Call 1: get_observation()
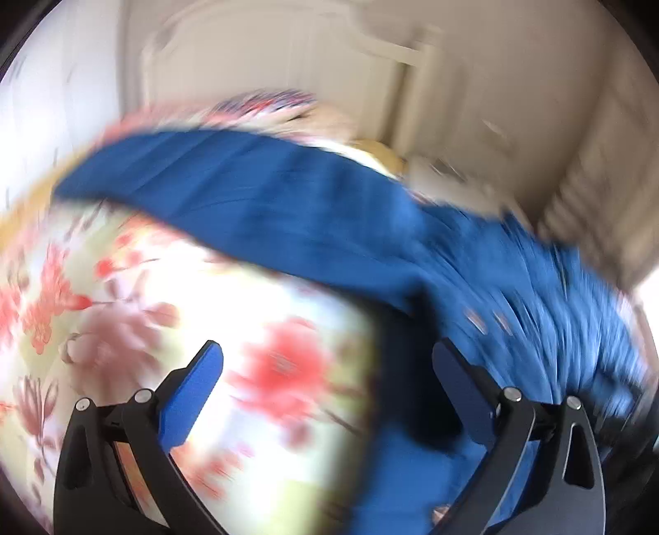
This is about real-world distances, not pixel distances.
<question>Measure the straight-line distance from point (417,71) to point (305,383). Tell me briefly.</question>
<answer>approx 97.2 centimeters</answer>
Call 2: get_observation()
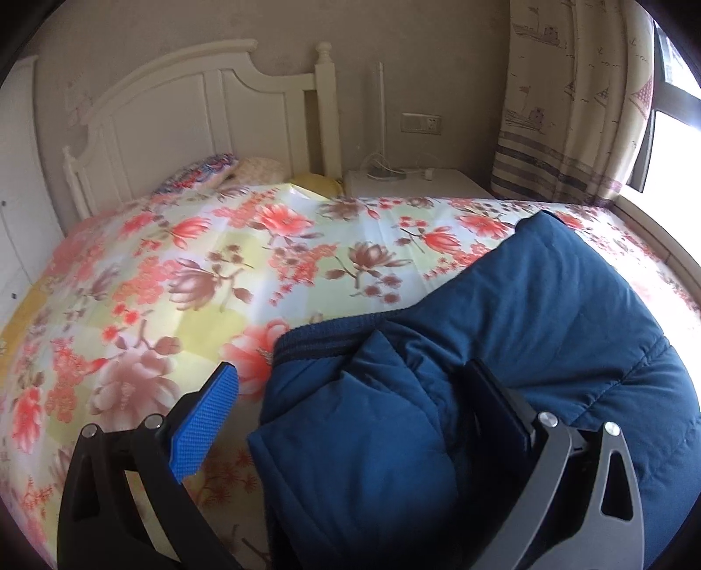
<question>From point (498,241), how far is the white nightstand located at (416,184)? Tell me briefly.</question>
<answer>About 64.7 centimeters, straight-line.</answer>
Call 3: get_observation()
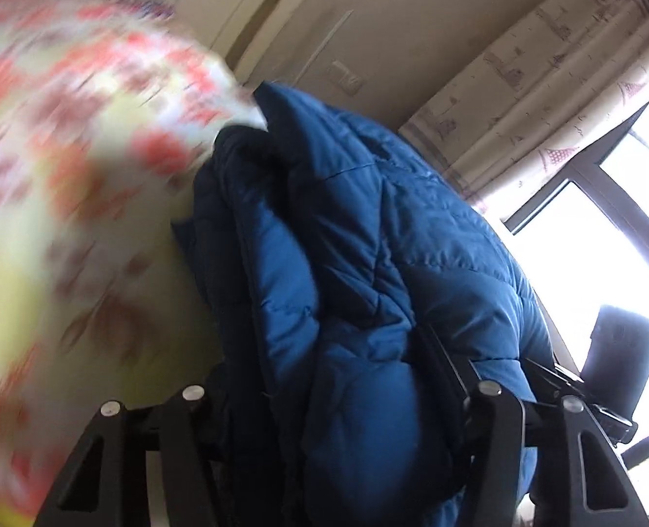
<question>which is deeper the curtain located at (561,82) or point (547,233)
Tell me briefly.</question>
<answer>That would be point (547,233).</answer>
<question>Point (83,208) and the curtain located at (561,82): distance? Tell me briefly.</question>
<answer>About 114.0 centimeters, straight-line.</answer>
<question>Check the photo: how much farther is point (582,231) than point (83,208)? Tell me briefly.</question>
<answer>68.8 centimeters, approximately.</answer>
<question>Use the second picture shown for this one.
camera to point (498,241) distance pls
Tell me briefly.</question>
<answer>Roughly 31.9 centimeters from the viewpoint.</answer>
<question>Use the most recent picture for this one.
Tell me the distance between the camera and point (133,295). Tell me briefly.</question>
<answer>Somewhere near 15.1 centimeters.</answer>
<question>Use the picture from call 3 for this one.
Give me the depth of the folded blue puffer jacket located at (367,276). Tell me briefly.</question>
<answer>11.6 centimeters or so.</answer>
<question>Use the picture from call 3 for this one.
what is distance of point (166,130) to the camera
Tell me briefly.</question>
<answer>Looks like 25.6 centimeters.</answer>
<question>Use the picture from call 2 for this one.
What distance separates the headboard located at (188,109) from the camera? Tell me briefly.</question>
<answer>76.3 centimeters or so.</answer>
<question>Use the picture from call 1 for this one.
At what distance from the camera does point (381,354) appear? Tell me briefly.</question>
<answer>About 17.9 centimeters from the camera.</answer>
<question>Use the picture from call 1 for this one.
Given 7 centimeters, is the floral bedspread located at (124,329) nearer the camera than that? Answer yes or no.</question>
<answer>no</answer>
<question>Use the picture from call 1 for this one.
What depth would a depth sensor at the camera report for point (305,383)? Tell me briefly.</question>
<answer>The depth is 15.9 centimeters.</answer>
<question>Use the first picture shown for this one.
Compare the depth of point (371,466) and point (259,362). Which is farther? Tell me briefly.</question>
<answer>Point (259,362), it's more distant.</answer>
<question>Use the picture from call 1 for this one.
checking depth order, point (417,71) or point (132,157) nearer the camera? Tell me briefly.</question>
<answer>Point (132,157) is in front.</answer>
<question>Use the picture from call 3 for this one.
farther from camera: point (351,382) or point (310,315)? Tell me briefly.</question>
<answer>The more distant is point (310,315).</answer>
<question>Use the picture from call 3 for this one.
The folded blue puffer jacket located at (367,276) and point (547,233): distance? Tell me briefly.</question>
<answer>Estimated: 125.1 centimeters.</answer>
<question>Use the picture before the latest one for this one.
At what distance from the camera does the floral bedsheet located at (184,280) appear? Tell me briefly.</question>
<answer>I'd estimate 21.7 centimeters.</answer>
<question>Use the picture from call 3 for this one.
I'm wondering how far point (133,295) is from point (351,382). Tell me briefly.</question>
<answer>Roughly 13.7 centimeters in a straight line.</answer>
